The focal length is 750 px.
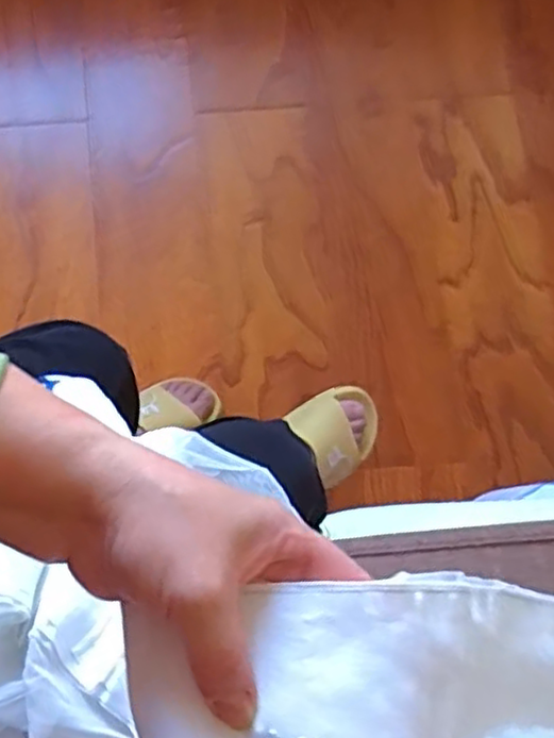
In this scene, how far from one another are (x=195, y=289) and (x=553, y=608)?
798mm

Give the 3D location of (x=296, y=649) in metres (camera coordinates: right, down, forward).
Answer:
(0.006, 0.101, 0.259)

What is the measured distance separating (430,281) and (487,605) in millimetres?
869

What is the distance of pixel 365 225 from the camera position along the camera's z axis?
117.8cm

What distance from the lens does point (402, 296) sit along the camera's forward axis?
1.15 m

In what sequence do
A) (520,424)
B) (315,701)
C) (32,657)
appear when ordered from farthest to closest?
(520,424) > (32,657) > (315,701)

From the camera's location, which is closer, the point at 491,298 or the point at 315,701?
the point at 315,701

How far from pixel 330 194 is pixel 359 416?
1.348ft

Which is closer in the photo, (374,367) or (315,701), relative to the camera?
(315,701)

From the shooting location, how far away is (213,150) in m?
1.19

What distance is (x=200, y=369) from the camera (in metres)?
1.06

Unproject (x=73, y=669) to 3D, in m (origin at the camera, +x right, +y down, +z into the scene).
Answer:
(-0.098, 0.145, 0.336)

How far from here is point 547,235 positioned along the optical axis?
1209 mm

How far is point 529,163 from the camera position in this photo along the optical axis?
49.14 inches

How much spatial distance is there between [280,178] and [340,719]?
1.02 m

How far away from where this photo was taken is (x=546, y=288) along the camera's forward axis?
1184 millimetres

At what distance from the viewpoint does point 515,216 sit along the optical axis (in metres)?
1.21

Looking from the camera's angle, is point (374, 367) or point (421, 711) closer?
point (421, 711)

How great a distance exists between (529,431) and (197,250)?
21.35 inches

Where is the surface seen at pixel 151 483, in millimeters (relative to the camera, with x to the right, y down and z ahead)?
(-43, 40, 249)

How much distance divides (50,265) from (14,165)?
0.18 metres

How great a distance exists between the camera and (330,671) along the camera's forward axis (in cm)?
25.7

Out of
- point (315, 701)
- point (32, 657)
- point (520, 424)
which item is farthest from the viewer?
point (520, 424)
